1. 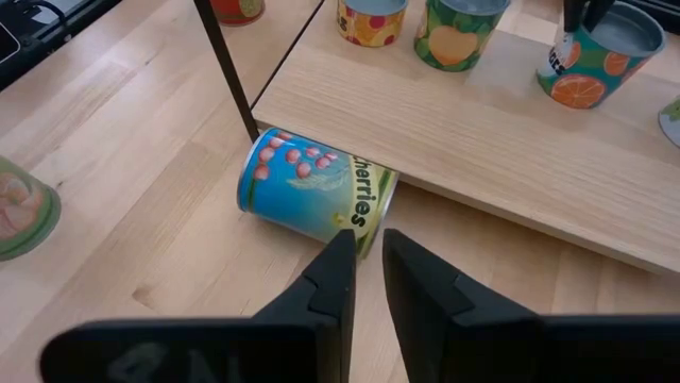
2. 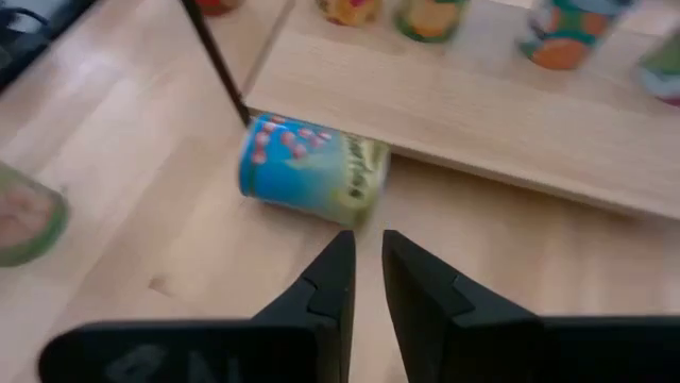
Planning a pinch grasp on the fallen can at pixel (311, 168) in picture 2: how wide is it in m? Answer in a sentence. The estimated width of the fallen can at pixel (311, 168) in picture 2 is 0.06 m.
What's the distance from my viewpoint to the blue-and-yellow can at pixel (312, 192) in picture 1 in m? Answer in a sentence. The distance from the camera to the blue-and-yellow can at pixel (312, 192) in picture 1 is 0.22 m.
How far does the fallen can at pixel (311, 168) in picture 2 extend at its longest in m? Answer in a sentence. End to end, the fallen can at pixel (311, 168) in picture 2 spans about 0.10 m.
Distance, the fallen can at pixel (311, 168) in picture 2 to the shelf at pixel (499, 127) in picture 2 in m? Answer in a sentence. The direct distance between the fallen can at pixel (311, 168) in picture 2 and the shelf at pixel (499, 127) in picture 2 works out to 0.16 m.
